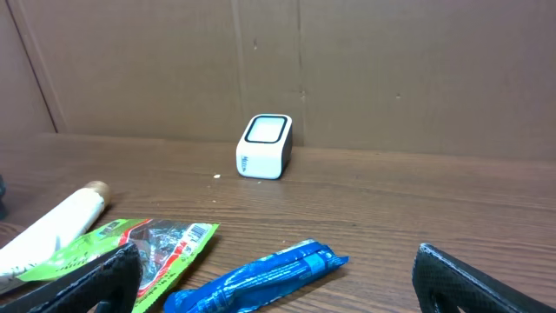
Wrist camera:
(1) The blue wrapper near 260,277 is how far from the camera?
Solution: 27.2 centimetres
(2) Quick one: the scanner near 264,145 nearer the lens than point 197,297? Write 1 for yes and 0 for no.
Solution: 0
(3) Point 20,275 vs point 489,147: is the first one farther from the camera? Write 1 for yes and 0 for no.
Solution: 0
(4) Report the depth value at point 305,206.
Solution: 44.3 centimetres
